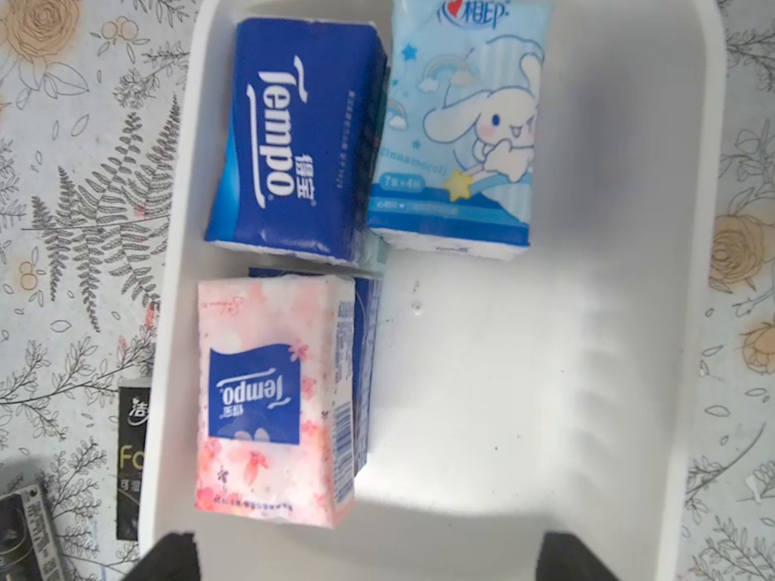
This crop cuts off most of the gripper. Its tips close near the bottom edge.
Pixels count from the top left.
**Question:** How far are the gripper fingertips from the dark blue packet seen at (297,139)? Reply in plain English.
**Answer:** Right now, the dark blue packet seen at (297,139) is 4.5 inches from the gripper tips.

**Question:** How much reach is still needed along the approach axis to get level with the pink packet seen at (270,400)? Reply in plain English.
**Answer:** The forward offset of the pink packet seen at (270,400) from the gripper's fingertips along the gripper's pointing direction is 2.3 inches.

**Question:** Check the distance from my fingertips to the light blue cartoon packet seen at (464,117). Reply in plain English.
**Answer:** The light blue cartoon packet seen at (464,117) is located 4.5 inches from the end effector's fingertips.

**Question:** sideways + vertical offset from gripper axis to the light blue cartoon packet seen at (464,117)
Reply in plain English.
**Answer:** Aligning the claw with the light blue cartoon packet seen at (464,117) in the gripper's own frame takes 1.1 inches right and 2.6 inches up.

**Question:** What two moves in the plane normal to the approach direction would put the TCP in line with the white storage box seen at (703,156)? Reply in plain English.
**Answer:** The planar move that aligns the end effector with the white storage box is 3.7 inches right and 2.3 inches up.

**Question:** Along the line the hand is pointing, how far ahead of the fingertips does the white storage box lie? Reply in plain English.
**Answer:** The approach-axis offset between the TCP and the white storage box is 3.0 inches.

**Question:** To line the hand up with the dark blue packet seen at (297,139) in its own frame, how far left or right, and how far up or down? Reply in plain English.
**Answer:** The alignment correction needed for the dark blue packet seen at (297,139) in the gripper's own frame is 0.9 inches left and 2.3 inches up.

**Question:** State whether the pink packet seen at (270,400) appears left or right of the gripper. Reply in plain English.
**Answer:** In this image, the pink packet seen at (270,400) sits on the gripper's left.

